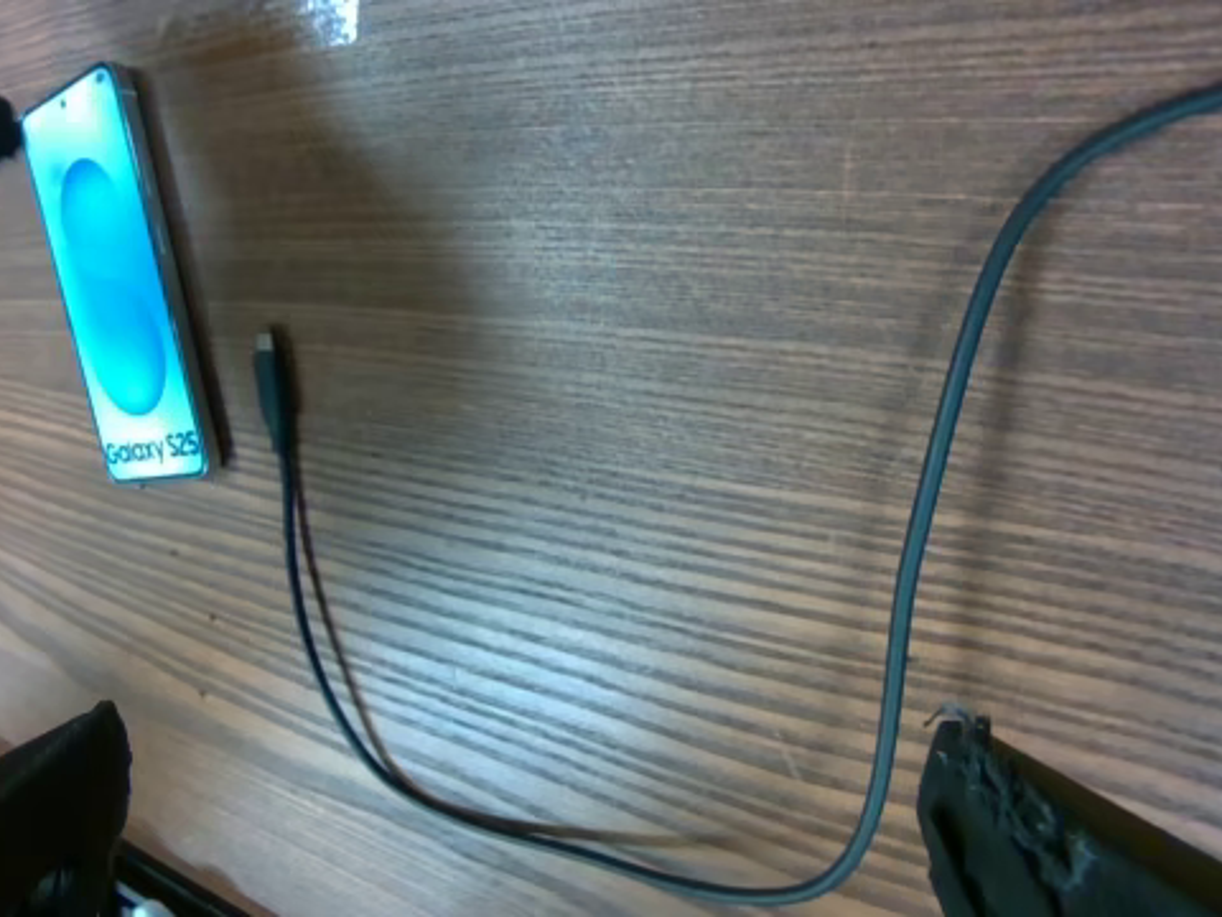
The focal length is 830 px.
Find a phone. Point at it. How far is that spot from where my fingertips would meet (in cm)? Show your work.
Where the fingertips would meet: pixel (525, 759), depth ~ 9.5 cm
Phone: pixel (85, 126), depth ~ 28.8 cm
Forward = object depth - fingertip depth = 28.8 - 9.5 = 19.3 cm
Right of the fingertips ~ -15.5 cm
Down from the fingertips ~ -15.1 cm
Straight-line distance = sqrt(forward**2 + right**2 + down**2) = sqrt(19.3**2 + (-15.5)**2 + (-15.1)**2) = 29.0 cm
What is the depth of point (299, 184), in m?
0.26
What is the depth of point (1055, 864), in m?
0.07
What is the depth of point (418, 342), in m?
0.24
